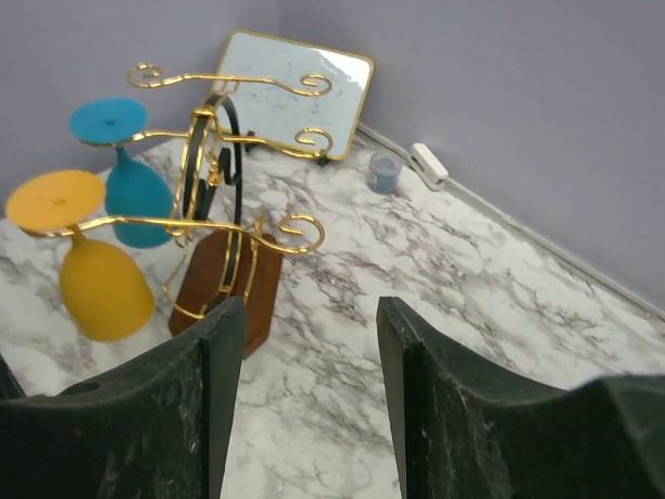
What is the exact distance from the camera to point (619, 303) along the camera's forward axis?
26.22 inches

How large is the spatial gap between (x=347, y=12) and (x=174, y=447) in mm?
866

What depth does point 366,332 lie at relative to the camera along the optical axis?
60.4cm

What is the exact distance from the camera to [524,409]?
0.147 ft

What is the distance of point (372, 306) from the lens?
63.0 centimetres

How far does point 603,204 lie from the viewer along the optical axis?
65.3 cm

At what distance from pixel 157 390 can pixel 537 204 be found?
76.8 cm

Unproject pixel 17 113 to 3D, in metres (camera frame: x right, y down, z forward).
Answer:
(-0.489, -0.211, 0.656)

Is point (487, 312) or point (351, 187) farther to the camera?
point (351, 187)

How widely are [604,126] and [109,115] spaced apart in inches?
24.85

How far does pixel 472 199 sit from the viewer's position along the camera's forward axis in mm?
793

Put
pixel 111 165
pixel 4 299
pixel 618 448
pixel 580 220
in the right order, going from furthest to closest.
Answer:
pixel 111 165 > pixel 580 220 > pixel 4 299 > pixel 618 448

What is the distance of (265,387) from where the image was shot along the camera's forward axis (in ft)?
1.786

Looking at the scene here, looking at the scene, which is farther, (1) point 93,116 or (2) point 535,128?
(2) point 535,128

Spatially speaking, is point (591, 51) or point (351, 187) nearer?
point (591, 51)

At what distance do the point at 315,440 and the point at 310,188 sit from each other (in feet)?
1.428

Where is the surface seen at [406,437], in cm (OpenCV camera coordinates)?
(1.8, 4.5, 10.2)

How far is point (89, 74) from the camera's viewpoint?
2.303 feet

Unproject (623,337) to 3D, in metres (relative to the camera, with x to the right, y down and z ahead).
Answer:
(0.431, 0.130, 0.627)

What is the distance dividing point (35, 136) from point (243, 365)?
0.520 m

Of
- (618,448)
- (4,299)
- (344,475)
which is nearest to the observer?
(618,448)

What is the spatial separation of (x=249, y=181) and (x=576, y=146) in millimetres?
538

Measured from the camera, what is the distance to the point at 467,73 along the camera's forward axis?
69.5cm
